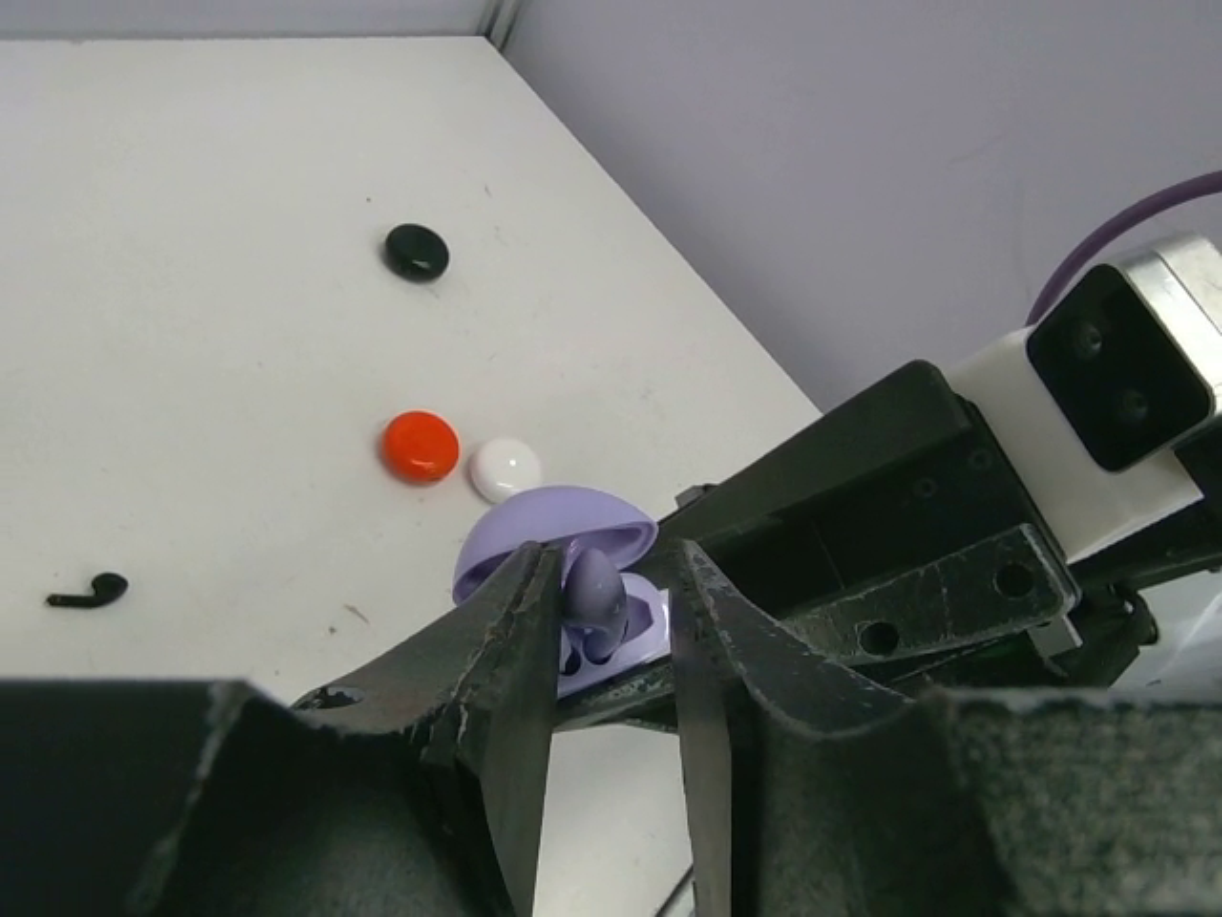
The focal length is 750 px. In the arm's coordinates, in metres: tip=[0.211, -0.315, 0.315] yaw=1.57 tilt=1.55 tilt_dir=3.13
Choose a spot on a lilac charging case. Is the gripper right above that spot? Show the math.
Lilac charging case: pixel (569, 516)
Going straight down, the gripper lands at: (601, 567)
Error right in the picture ≈ -0.008 m
Error up in the picture ≈ 0.010 m
Picture right, in the arm's axes = (cos(yaw), sin(yaw)) = (cos(1.57), sin(1.57)) = (0.001, 1.000)
Picture up, in the arm's axes = (-sin(yaw), cos(yaw)) = (-1.000, 0.001)
Move = error right × picture right + error up × picture up = -0.008 × (0.001, 1.000) + 0.010 × (-1.000, 0.001) = (-0.010, -0.008) m
Target = tip + move = (0.211, -0.315) + (-0.010, -0.008) = (0.201, -0.323) m
Length of the move = √((-0.010)² + (-0.008)²) = 0.013 m
Lined up (within 0.02 m)? 0.013 < 0.02, so yes
